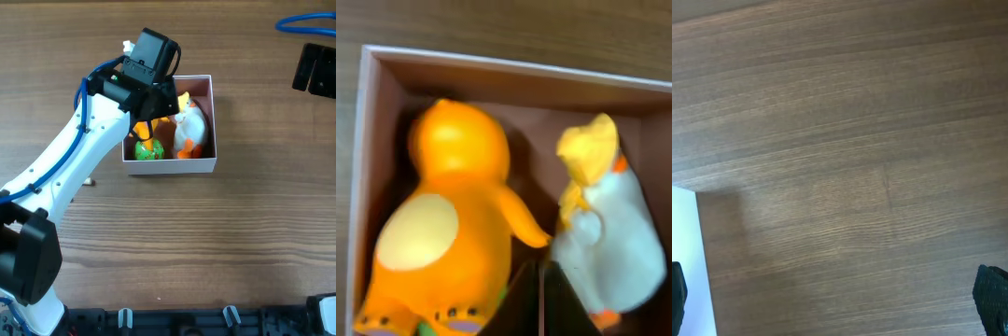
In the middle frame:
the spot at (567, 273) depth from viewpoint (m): 0.185
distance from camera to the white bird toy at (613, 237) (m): 0.179
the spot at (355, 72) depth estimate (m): 0.235
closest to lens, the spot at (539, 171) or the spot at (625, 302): spot at (625, 302)
